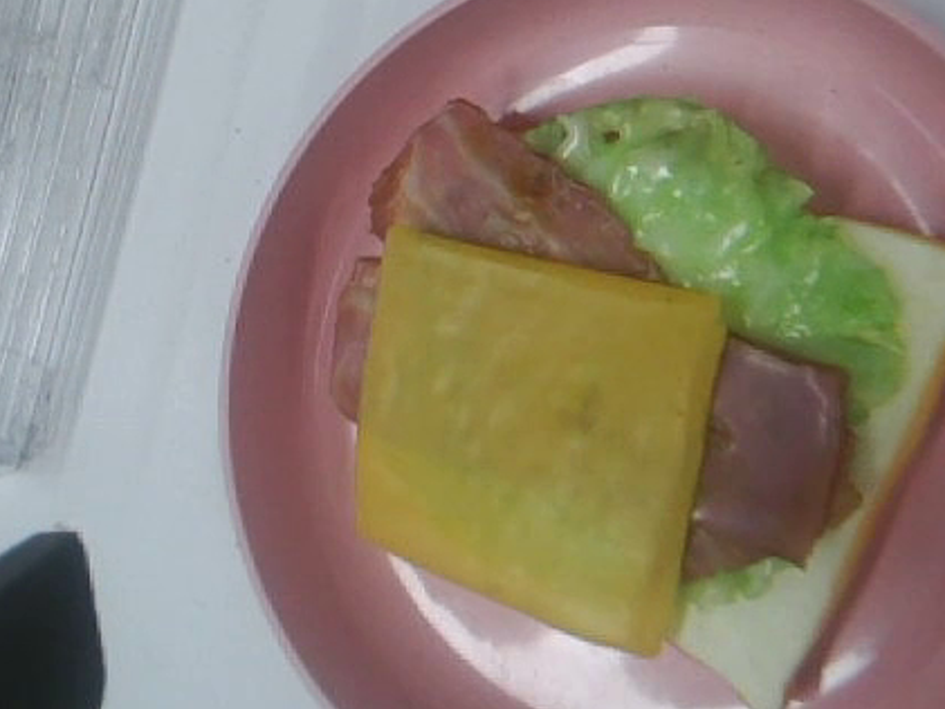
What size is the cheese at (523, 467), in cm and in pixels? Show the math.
Real size ~ 8.0 cm
Edges: (500, 599), (559, 265)
Size in pixels = sqrt((559 - 500)**2 + (599 - 265)**2) = 339 px
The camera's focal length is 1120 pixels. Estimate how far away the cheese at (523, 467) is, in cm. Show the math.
Distance from the camera = focal length * real size / size in pixels = 1120 * 8.0 / 339 = 26.4 cm
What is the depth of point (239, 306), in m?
0.294
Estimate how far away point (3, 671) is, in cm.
9.9
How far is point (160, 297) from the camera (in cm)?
35.0
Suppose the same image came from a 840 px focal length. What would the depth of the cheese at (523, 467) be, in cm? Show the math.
Distance from the camera = focal length * real size / size in pixels = 840 * 8.0 / 339 = 19.8 cm
